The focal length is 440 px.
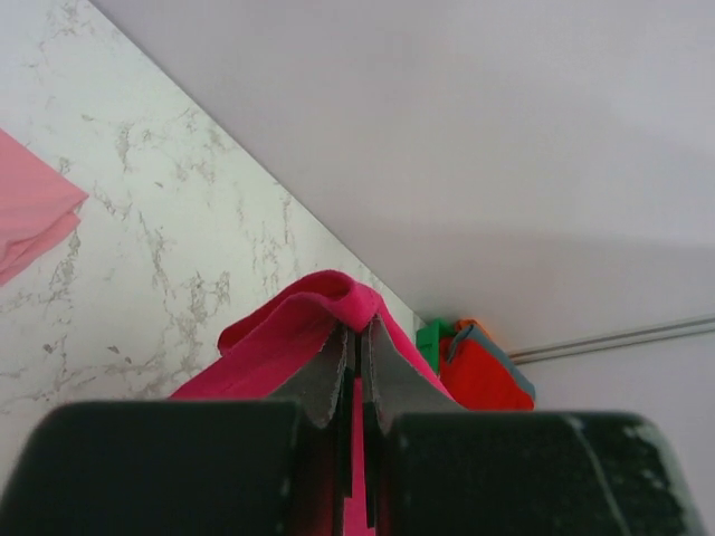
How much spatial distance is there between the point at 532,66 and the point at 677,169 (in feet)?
0.926

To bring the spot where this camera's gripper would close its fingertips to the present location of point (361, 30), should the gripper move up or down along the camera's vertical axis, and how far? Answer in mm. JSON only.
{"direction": "up", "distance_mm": 326}

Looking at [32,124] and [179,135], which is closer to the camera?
[32,124]

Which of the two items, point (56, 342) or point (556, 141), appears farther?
point (556, 141)

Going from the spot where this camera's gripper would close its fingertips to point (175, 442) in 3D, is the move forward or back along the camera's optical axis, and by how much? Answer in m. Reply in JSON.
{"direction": "back", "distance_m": 0.117}

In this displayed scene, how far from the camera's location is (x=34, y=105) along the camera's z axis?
0.485 m

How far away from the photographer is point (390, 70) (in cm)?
59.3

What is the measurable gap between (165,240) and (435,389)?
55.9cm

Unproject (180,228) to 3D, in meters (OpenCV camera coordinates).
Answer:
(-0.249, -0.056, 0.591)

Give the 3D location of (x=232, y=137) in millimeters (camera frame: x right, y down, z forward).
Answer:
(-216, -217, 719)

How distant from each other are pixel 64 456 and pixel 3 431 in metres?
0.482

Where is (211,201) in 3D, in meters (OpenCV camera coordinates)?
(-0.225, -0.101, 0.647)

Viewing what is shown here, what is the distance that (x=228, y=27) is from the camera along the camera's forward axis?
1.910 ft

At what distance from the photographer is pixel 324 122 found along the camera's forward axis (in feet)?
2.209

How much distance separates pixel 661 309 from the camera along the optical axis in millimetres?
884

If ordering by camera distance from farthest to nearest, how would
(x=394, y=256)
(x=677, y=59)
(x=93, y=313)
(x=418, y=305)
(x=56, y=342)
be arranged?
1. (x=418, y=305)
2. (x=394, y=256)
3. (x=677, y=59)
4. (x=93, y=313)
5. (x=56, y=342)

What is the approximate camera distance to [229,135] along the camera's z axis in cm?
71.6

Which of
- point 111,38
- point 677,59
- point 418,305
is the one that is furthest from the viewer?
point 418,305

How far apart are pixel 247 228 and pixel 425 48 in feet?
1.200

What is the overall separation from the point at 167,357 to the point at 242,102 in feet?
1.291

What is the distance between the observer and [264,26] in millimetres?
573

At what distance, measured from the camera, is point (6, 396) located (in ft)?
1.295

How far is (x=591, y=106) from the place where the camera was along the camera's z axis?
1.927ft

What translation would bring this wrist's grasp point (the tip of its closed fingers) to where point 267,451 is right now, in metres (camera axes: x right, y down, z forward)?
(-0.005, -0.005, -0.117)

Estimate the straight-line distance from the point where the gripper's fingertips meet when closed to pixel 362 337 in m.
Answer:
0.028

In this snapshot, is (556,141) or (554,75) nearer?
(554,75)

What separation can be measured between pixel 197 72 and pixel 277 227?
0.862ft
